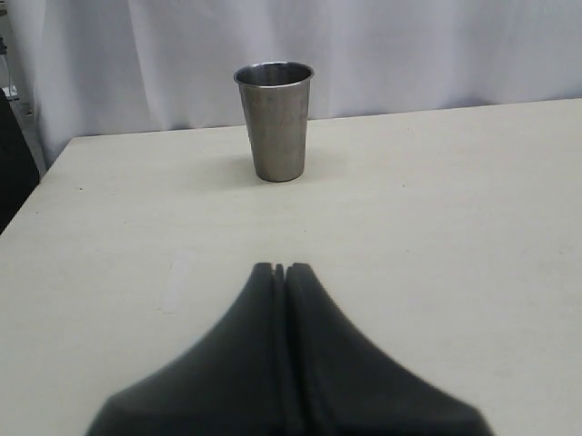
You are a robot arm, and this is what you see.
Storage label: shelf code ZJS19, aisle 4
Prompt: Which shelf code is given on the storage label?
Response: The shelf code is ZJS19.

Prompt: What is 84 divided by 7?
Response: 12

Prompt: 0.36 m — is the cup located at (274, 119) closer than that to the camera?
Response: no

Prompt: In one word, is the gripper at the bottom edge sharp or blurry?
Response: Blurry

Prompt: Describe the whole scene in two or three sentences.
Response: A shiny metal cup stands near the back edge of a pale, mostly bare tabletop. Behind the table is a whitish backdrop, and something dark is visible at the left edge. The dark, out-of-focus gripper reaches in from the bottom of the view.

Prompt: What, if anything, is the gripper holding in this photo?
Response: Nothing

